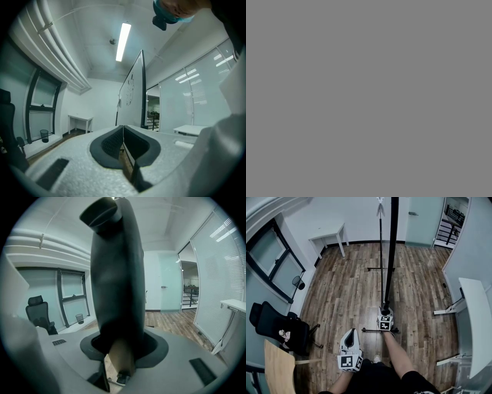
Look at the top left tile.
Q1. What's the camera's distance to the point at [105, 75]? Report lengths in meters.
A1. roughly 2.846 m

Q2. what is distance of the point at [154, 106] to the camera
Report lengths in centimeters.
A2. roughly 300.6 cm

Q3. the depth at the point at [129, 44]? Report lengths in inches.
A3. roughly 65.9 in

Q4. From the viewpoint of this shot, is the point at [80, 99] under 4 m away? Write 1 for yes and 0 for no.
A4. 1

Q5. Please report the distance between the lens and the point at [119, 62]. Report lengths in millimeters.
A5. roughly 2665 mm

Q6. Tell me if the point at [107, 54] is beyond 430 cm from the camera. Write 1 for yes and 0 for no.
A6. 0

